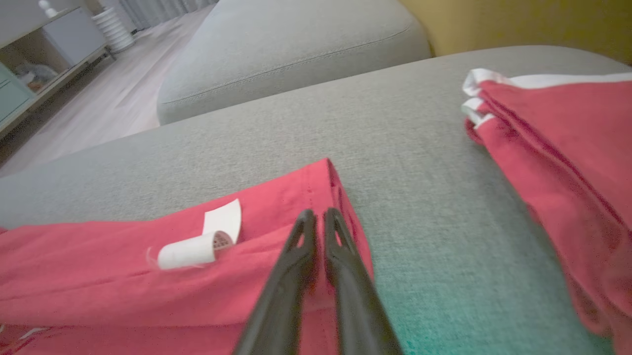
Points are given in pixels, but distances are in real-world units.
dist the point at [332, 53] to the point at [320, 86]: 17 centimetres
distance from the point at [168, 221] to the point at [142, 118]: 146 centimetres
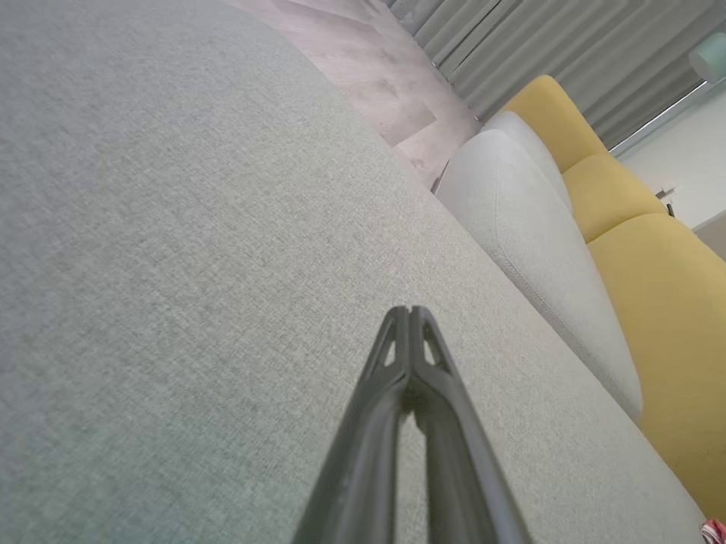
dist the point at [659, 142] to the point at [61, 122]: 333 centimetres
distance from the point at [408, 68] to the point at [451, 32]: 108 centimetres
